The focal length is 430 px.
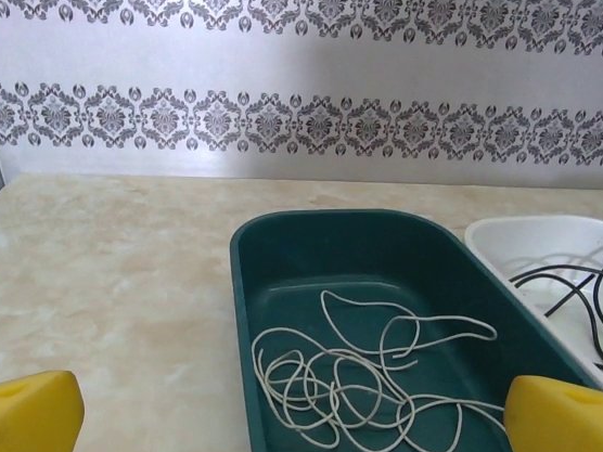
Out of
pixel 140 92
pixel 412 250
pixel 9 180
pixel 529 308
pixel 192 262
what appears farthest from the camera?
pixel 9 180

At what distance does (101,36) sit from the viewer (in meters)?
0.441

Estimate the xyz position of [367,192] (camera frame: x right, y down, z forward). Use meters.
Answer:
(0.080, -0.041, 0.528)

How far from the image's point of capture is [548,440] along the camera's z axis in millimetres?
80

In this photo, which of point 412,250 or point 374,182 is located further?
point 374,182

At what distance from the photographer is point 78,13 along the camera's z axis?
0.428 metres

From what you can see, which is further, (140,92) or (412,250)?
(140,92)

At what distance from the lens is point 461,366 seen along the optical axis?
0.281 meters

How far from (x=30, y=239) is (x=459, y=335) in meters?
0.372

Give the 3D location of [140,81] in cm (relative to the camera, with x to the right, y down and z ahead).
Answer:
(-17.7, -15.8, 46.6)

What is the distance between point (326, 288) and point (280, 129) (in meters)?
0.240

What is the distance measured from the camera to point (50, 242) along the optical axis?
38.2cm

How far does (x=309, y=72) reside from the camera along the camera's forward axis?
0.482 m

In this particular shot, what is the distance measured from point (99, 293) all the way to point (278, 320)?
0.143 m

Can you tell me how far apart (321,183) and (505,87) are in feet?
0.806

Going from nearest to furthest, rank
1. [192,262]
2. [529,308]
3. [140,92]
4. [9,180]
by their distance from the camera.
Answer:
[529,308]
[192,262]
[140,92]
[9,180]

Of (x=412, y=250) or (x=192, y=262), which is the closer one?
(x=412, y=250)

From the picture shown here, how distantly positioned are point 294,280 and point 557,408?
266 millimetres

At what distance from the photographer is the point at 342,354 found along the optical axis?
10.86 inches

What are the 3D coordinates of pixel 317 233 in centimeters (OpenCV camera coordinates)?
(1.2, 0.6, 32.5)

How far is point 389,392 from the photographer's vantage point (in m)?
0.263

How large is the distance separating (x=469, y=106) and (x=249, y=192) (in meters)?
0.283

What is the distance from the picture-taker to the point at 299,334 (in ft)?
0.982
